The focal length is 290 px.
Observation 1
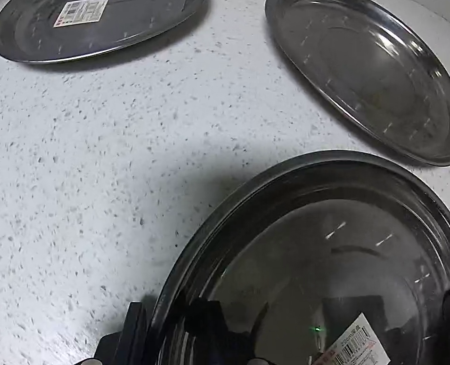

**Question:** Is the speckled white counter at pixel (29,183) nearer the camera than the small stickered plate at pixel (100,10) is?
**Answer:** Yes.

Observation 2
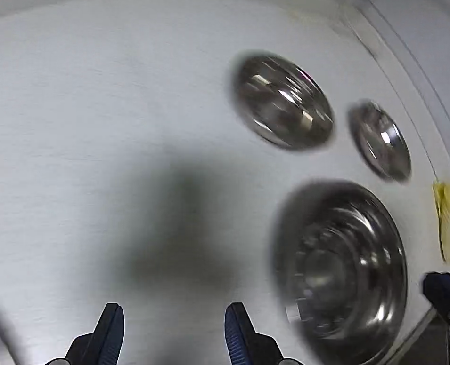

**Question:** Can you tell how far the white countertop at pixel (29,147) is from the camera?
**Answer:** The white countertop at pixel (29,147) is at a depth of 24.9cm.

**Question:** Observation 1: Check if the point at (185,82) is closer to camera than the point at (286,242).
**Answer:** No.

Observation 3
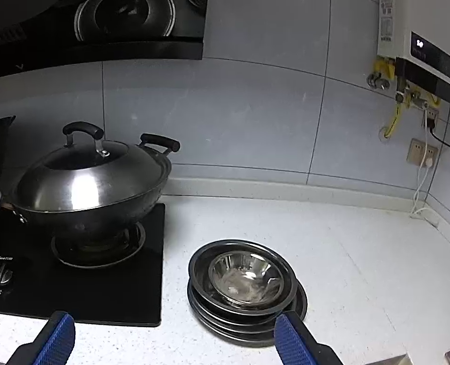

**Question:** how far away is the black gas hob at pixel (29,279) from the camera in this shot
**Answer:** Seen from the camera, the black gas hob at pixel (29,279) lies at a depth of 42.5cm.

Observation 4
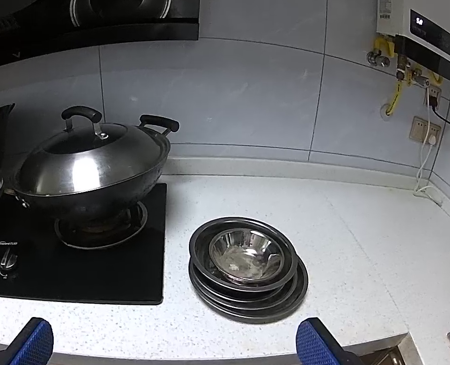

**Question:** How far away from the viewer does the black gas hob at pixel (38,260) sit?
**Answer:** The depth at the black gas hob at pixel (38,260) is 45.7cm.

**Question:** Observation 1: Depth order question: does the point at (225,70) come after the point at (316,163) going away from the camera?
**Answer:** Yes.

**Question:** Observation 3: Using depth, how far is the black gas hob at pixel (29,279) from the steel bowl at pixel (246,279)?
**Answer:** In the real scene, the black gas hob at pixel (29,279) and the steel bowl at pixel (246,279) are separated by 40.8cm, point to point.

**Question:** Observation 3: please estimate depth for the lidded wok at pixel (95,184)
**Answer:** The lidded wok at pixel (95,184) has a depth from the camera of 42.4cm.

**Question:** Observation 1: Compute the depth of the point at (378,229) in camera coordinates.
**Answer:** The range from the camera to the point at (378,229) is 16.0cm.

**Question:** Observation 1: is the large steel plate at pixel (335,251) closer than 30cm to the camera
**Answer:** Yes.

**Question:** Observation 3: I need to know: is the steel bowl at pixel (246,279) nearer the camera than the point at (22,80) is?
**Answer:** Yes.

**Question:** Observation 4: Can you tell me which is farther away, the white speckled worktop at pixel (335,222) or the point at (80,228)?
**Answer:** Given the white speckled worktop at pixel (335,222) and the point at (80,228), the farther one from the lens is the white speckled worktop at pixel (335,222).

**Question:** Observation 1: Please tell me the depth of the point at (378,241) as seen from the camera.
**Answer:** The z-distance from the camera to the point at (378,241) is 15.8cm.

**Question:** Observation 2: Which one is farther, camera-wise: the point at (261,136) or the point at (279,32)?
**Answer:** Looking at the point at (261,136) and the point at (279,32), the one further back is the point at (279,32).

